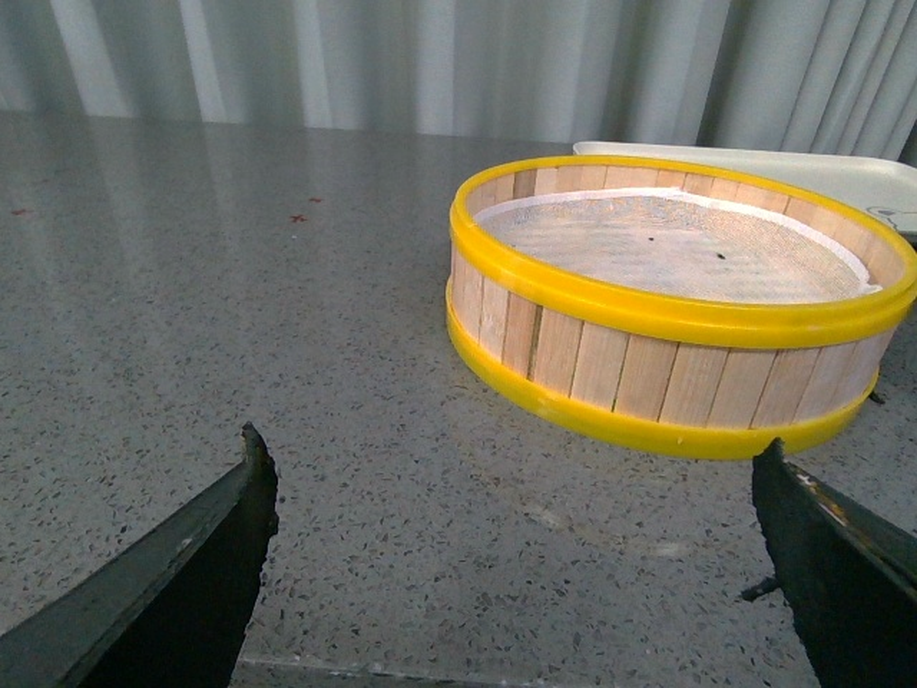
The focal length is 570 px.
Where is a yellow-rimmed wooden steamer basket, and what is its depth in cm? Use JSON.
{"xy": [664, 371], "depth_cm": 21.1}
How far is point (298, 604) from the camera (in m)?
0.167
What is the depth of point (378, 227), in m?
0.436
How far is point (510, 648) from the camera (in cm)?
15.8
